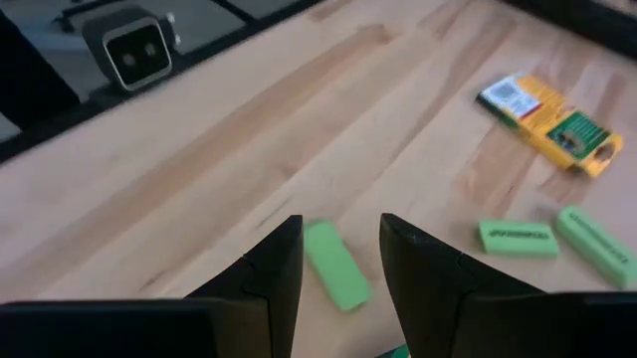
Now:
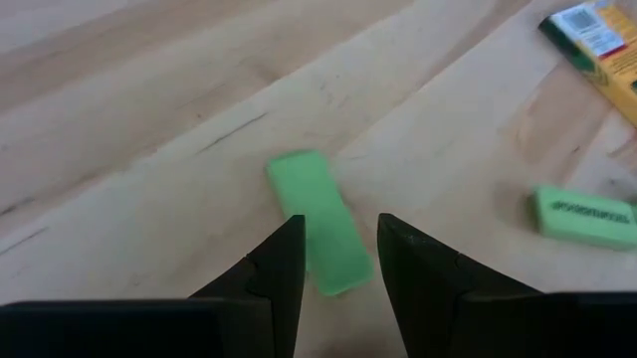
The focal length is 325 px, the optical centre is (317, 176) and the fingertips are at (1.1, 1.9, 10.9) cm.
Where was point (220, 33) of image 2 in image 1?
[251, 147]
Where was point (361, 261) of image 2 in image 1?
[363, 287]
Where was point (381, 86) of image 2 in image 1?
[364, 165]
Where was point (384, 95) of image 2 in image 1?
[367, 172]
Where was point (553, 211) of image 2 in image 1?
[491, 237]
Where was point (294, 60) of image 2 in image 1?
[302, 158]
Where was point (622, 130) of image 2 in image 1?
[546, 169]
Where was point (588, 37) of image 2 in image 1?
[511, 103]
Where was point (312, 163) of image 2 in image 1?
[324, 228]
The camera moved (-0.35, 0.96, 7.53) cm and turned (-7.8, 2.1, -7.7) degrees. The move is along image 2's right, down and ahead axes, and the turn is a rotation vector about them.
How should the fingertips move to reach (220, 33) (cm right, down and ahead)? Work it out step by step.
In image 1: (251, 147)
Lens distortion: small
With the camera's turn undone = (251, 147) rotated by (7.8, -2.1, 7.7) degrees = (244, 91)
Disparity in y = 91 - 33 = 58 px
Pixels from centre = 91 - 176 = -85 px
Depth = (focal length × move down - pixels from centre × move ahead) / disparity = (325 × 0.96 - (-85) × 7.53) / 58 = (312 - (-640.05)) / 58 = 952.05 / 58 = 16.4 cm
Right of the camera = (x - centre x) × depth / focal length = (220 - 317) × 16.4 / 325 = -4.9 cm
Down from the camera = (y - centre y) × depth / focal length = (33 - 176) × 16.4 / 325 = -7.2 cm
From the fingertips = (right, down, depth) - fingertips = (-4.9, -7.2, 16.4) - (1.1, 1.9, 10.9) = (-6.0, -9.1, 5.5) cm
Between the fingers? no
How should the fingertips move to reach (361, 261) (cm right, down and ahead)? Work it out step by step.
In image 1: (363, 287)
Lens distortion: small
With the camera's turn undone = (363, 287) rotated by (7.8, -2.1, 7.7) degrees = (338, 243)
Disparity in x = 338 - 361 = -23 px
Pixels from centre = 338 - 317 = 21 px
Depth = (focal length × move right - pixels from centre × move ahead) / disparity = (325 × (-0.35) - 21 × 7.53) / (-23) = (-113.75 - 158.13) / (-23) = -271.88 / (-23) = 11.8 cm
Right of the camera = (x - centre x) × depth / focal length = (361 - 317) × 11.8 / 325 = 1.6 cm
Down from the camera = (y - centre y) × depth / focal length = (261 - 176) × 11.8 / 325 = 3.1 cm
From the fingertips = (right, down, depth) - fingertips = (1.6, 3.1, 11.8) - (1.1, 1.9, 10.9) = (0.5, 1.2, 0.9) cm
Between the fingers? maybe
